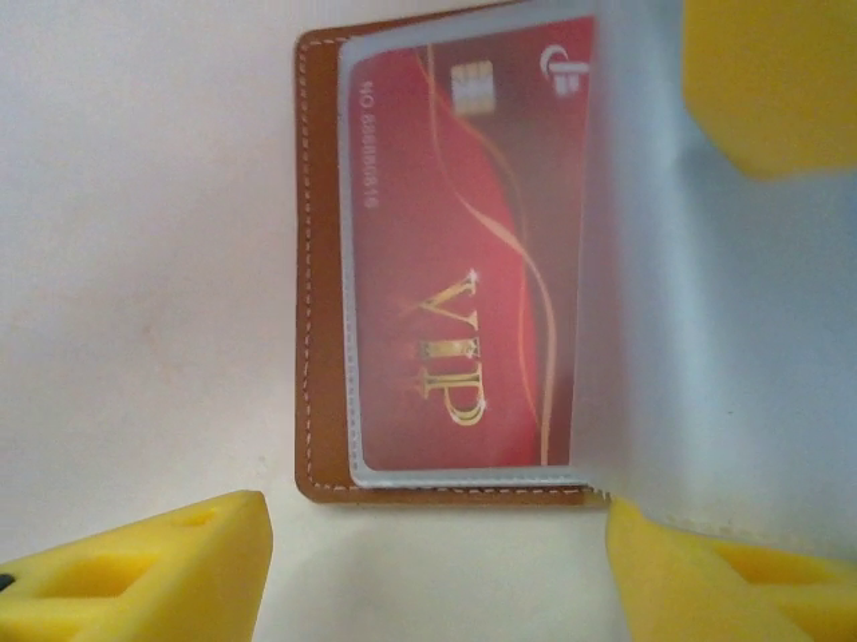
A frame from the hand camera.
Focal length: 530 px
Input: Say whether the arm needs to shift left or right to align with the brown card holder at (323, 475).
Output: Left!
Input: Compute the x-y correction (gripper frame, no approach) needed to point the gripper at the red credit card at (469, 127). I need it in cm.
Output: It's 0.6 centimetres to the right and 6.1 centimetres up.
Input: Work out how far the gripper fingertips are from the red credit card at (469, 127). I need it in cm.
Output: Looks like 7.5 centimetres.
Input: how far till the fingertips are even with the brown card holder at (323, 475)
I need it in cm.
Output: Estimated 1.5 centimetres.
